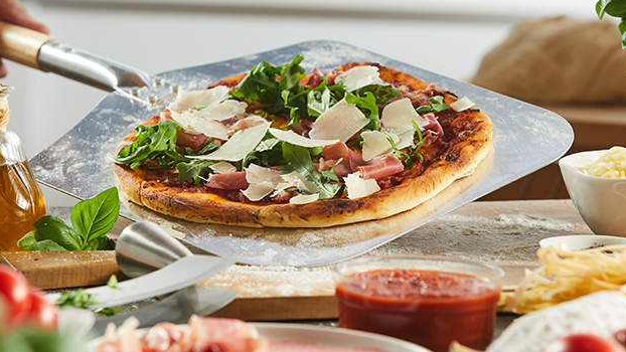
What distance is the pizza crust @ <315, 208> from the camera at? roughly 0.960 m
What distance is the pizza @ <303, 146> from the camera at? roughly 1.017 m
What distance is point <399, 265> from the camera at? roughly 0.814 m
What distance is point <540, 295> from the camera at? roughly 0.811 m
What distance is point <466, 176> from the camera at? roughly 1.035 m
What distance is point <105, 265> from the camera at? roughly 0.889 m
